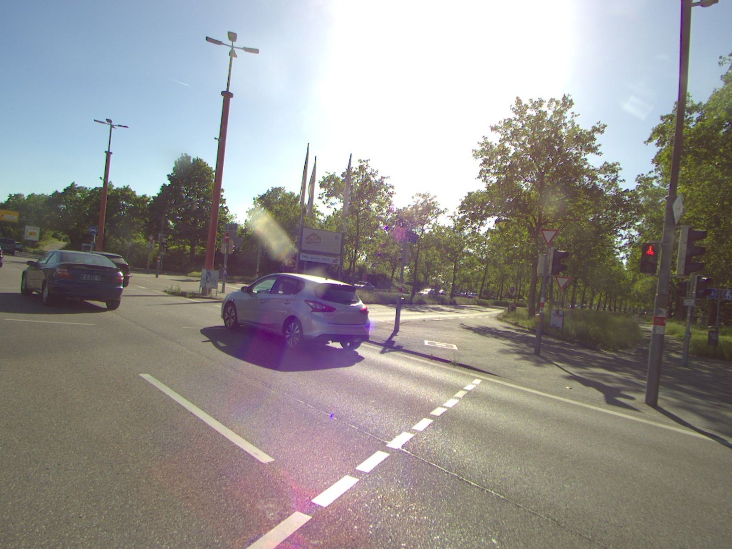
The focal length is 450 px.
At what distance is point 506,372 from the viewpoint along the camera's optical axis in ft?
32.1

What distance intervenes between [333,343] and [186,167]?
55.0 meters

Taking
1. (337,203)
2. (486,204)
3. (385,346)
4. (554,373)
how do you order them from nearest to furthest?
1. (554,373)
2. (385,346)
3. (486,204)
4. (337,203)

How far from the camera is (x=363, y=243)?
36736 mm

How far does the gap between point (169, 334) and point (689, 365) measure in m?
17.0

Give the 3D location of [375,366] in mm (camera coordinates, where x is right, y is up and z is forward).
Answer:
(186, -1683, 8559)

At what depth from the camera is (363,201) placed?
35268 millimetres

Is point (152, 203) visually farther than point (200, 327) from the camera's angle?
Yes

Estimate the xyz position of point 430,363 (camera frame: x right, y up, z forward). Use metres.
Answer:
(1.41, -1.88, 9.83)

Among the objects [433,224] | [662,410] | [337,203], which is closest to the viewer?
[662,410]

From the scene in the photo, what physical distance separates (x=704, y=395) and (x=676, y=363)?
24.9 ft

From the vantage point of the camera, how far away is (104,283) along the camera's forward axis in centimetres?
1103

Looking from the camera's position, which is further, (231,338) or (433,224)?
(433,224)

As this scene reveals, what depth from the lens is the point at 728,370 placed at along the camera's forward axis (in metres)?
15.3

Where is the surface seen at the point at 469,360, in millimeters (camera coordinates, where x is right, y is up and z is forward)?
(2451, -1971, 10669)

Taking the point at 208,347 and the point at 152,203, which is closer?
the point at 208,347

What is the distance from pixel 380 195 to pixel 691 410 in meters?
29.5

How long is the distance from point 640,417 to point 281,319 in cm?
672

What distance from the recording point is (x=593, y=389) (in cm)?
891

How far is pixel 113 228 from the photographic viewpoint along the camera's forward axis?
65677 mm

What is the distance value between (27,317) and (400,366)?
25.0ft

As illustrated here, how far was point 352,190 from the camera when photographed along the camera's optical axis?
35920mm

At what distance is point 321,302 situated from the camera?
8.82 meters
